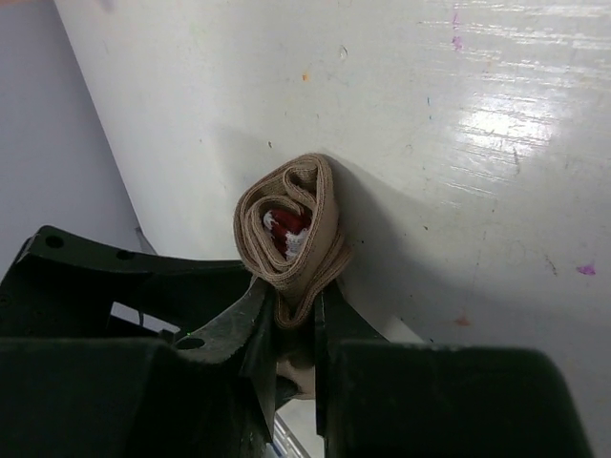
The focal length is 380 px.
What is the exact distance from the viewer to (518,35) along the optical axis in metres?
0.069

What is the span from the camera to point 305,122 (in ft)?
0.447

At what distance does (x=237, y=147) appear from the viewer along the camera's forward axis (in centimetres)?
19.3

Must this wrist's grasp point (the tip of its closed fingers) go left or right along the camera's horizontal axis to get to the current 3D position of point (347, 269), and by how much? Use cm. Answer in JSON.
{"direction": "right", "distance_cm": 1.9}

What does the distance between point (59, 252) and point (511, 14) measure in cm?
20.3

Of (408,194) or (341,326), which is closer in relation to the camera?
(341,326)

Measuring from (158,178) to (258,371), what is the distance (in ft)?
1.104

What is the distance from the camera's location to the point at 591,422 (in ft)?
0.292

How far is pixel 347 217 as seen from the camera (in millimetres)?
138

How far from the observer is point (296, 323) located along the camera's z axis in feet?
0.412

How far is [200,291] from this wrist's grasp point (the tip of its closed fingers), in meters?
0.078

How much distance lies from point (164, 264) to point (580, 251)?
0.584 feet

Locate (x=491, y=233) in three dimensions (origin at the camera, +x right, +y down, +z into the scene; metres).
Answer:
(0.043, 0.002, 0.091)

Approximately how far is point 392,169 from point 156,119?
249mm

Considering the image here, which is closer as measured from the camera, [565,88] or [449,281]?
[565,88]

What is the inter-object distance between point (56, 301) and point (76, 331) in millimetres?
17

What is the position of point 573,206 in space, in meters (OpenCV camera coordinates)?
(0.052, -0.004, 0.074)

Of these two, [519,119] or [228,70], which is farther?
[228,70]

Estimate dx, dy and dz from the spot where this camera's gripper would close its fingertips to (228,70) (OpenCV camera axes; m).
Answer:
(-0.032, -0.088, 0.017)

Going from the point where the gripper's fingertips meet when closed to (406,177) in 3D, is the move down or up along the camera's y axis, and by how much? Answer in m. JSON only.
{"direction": "up", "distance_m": 0.032}

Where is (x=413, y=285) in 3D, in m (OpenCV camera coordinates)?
(0.033, 0.019, 0.122)

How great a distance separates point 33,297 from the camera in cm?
17.4

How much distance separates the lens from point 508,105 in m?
0.076

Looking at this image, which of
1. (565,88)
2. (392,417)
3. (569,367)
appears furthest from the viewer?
(569,367)

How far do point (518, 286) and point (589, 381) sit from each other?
1.00 inches

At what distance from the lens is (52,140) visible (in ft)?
1.849

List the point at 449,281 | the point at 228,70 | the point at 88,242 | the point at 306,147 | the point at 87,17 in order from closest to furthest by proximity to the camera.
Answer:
the point at 449,281, the point at 306,147, the point at 228,70, the point at 88,242, the point at 87,17
